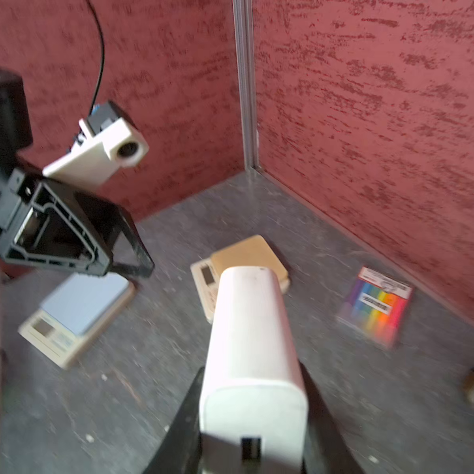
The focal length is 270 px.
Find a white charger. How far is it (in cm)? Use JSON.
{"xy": [254, 402], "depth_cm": 6.2}
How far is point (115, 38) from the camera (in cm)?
53.3
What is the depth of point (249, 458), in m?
0.07
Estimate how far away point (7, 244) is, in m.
0.20
